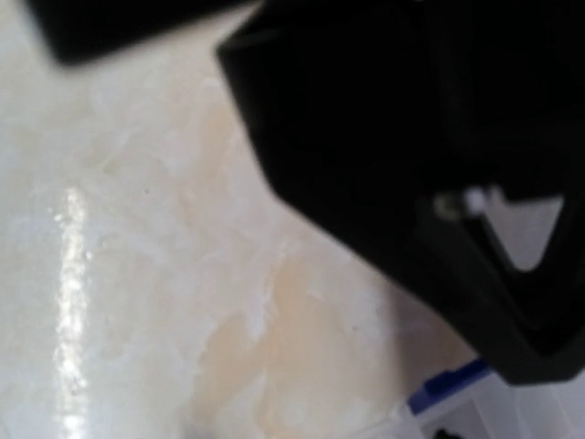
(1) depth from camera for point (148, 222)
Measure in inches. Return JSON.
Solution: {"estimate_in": 5.3}
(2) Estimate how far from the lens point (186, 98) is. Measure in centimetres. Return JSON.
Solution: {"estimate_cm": 15.2}
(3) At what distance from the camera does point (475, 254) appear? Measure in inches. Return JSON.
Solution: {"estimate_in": 2.5}
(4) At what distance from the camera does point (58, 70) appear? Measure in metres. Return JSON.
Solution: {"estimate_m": 0.152}
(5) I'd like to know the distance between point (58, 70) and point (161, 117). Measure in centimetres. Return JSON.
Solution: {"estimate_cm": 4.5}
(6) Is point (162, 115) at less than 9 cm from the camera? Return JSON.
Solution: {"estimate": false}
